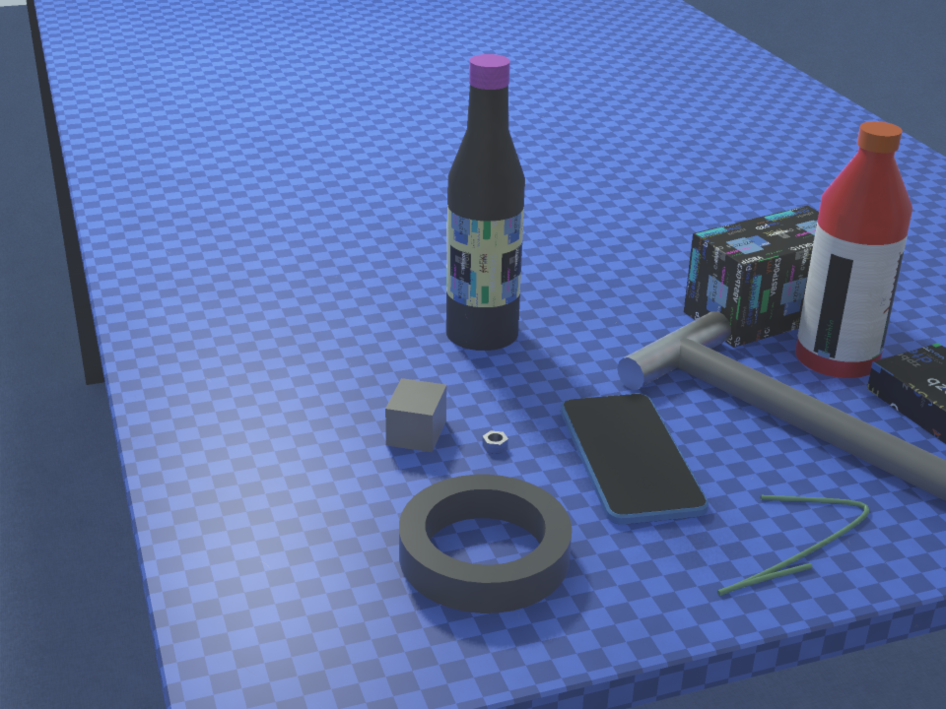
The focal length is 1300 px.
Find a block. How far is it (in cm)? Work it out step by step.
Location: (416, 415)
Endpoints: (411, 448), (420, 381)
Size in the image = sqrt((420 - 411)^2 + (448 - 381)^2) = 68 px
Actual size: about 5.0 cm
Distance from the camera = focal length * actual size / size in the image = 1300 * 5.0 / 68 = 95.6 cm
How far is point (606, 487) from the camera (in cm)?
88.1
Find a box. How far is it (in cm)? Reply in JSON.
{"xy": [753, 273], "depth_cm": 103.1}
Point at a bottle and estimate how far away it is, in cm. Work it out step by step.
Location: (485, 218)
Endpoints: (483, 350), (488, 54)
Size in the image = sqrt((488 - 483)^2 + (350 - 54)^2) = 296 px
Actual size: about 23.5 cm
Distance from the camera = focal length * actual size / size in the image = 1300 * 23.5 / 296 = 103.2 cm
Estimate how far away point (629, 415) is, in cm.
95.8
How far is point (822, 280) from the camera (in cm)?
99.8
